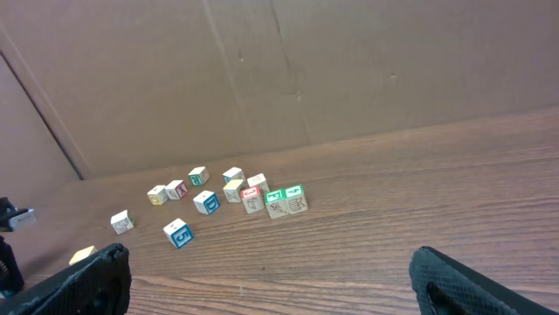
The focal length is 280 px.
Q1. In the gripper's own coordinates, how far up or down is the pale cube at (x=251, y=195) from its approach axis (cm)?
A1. Move 18.1 centimeters down.

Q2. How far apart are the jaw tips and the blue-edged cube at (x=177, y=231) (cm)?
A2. Approximately 38.7 centimeters.

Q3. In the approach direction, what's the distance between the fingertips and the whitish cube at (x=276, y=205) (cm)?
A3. About 29.2 centimeters, forward only.

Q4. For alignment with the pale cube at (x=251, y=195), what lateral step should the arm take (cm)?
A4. 4.5 centimeters left, approximately.

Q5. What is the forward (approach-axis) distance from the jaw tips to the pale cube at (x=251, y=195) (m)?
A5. 0.325 meters from the fingertips.

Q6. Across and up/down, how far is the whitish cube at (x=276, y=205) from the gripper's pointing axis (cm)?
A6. You'd move 0.3 centimeters left and 17.7 centimeters down.

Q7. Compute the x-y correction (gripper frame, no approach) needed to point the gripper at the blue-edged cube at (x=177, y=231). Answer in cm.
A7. Go 15.7 centimeters left and 21.8 centimeters down.

